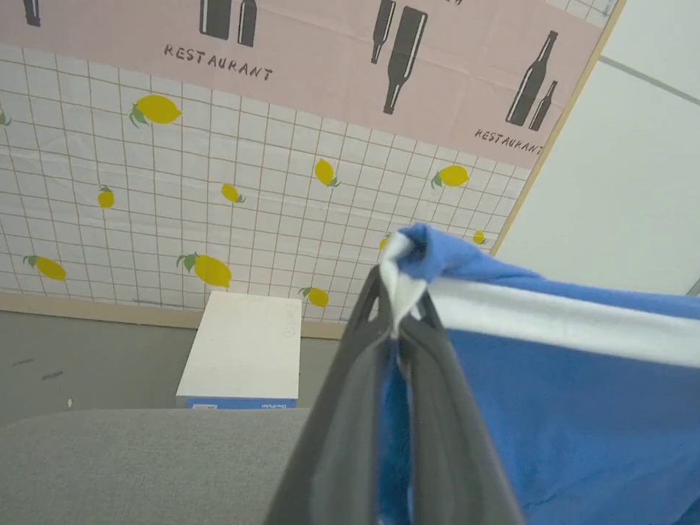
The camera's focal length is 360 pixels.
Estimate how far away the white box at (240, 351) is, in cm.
73.7
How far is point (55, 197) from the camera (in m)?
0.689
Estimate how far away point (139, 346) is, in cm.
86.0
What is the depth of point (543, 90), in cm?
73.7
